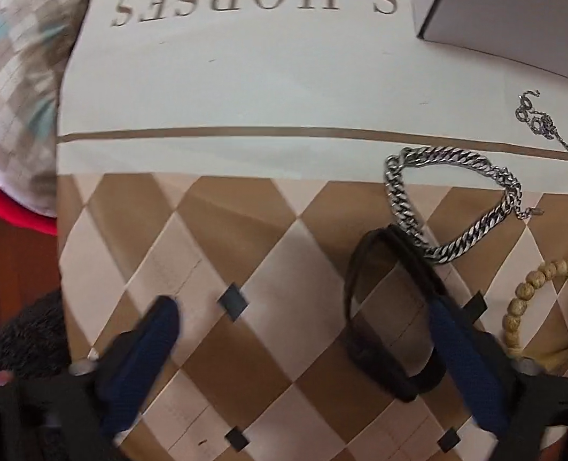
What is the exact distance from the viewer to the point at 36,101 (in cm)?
19.8

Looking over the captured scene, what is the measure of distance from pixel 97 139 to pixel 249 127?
91 mm

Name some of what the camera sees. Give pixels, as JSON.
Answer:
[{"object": "black band", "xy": [381, 323]}]

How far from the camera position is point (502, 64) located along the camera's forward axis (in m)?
0.14

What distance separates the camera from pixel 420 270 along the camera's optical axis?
13.6 cm

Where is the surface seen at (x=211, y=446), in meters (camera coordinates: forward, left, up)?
(0.159, 0.044, -0.127)

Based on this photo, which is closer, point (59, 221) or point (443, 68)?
point (443, 68)

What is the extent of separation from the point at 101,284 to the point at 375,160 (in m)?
0.16

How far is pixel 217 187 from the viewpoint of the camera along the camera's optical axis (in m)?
0.15

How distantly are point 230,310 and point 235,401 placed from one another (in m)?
0.05

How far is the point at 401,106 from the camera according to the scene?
143mm

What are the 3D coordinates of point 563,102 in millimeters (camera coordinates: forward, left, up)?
(132, -167, 73)

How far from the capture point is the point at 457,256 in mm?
141

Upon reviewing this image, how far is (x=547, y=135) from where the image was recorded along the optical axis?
134 mm

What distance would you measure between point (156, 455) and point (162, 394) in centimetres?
5.4

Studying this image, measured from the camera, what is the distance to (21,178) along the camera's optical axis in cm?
22.2
